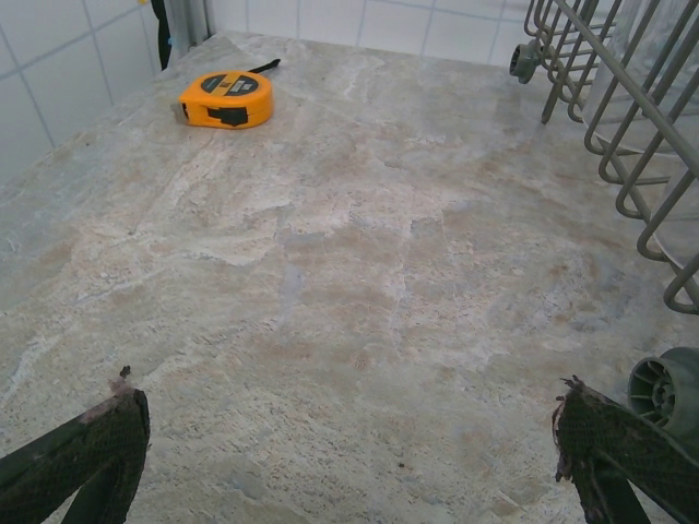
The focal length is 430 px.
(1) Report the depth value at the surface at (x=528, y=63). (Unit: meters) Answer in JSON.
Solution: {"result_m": 0.368}
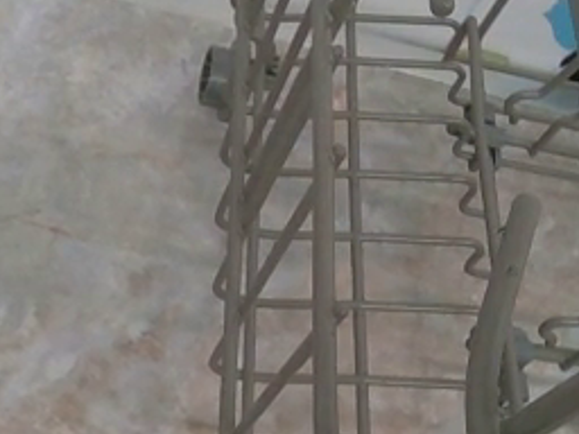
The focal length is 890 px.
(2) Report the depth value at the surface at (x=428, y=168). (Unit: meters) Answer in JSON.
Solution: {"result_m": 0.425}
